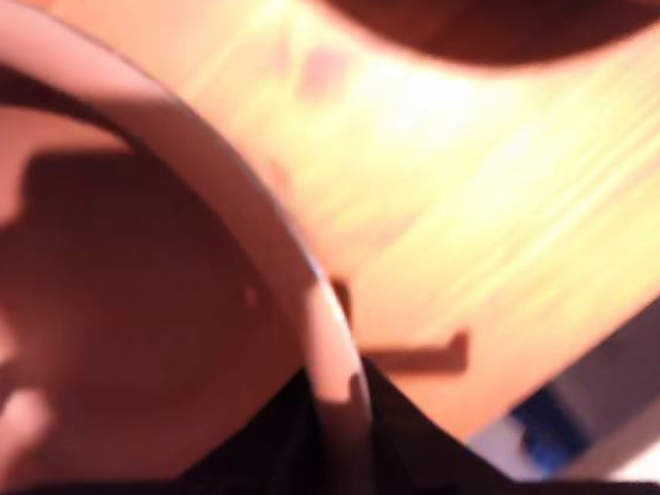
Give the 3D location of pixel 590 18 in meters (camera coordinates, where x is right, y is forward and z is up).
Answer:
(0.082, 0.174, 0.072)

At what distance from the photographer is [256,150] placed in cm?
17.6

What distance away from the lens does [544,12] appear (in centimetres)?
17.3

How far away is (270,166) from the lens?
17.7 centimetres

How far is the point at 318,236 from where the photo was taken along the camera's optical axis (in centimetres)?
18.4

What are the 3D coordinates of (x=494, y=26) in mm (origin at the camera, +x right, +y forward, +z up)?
(52, 173, 70)

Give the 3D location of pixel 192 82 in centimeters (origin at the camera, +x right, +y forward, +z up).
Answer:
(-4.3, 17.0, 5.2)

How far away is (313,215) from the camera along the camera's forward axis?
182 millimetres

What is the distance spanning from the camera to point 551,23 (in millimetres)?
173

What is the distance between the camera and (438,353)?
19.6 centimetres

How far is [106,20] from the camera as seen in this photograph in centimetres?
16.3

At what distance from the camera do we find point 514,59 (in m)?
0.175
